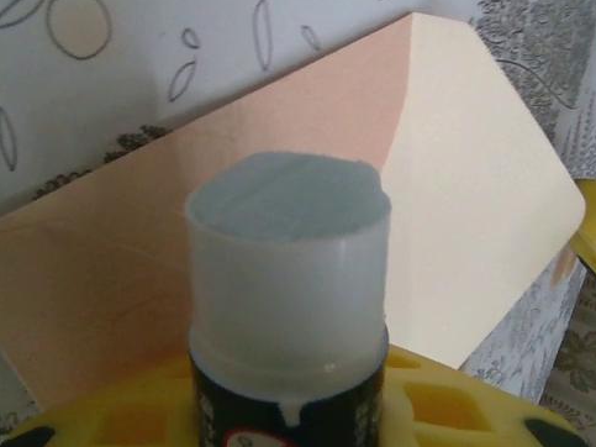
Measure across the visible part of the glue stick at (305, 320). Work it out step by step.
True span ≈ 2.2 cm
Opposite edges: (193, 320), (384, 320)
Span in pixels = 384 − 193 = 191 px
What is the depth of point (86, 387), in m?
0.082
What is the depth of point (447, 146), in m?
0.143
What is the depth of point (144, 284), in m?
0.085
